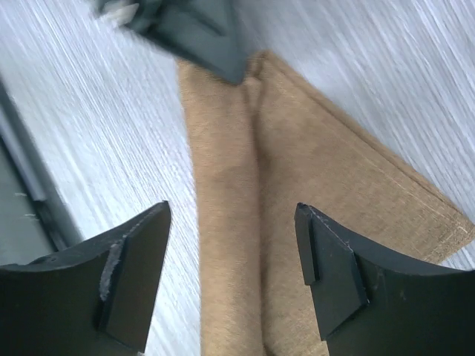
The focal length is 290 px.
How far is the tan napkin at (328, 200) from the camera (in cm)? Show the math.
Actual span ≈ 16.7 cm
Edge pixels: (198, 211), (438, 191)
Span in pixels = sqrt((438 - 198)^2 + (211 - 191)^2) = 241 px
Depth = focal length * actual span / span in pixels = 290 * 16.7 / 241 = 20.1 cm
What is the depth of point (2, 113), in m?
0.278
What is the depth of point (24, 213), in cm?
28.2
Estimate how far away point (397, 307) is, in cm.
5.9
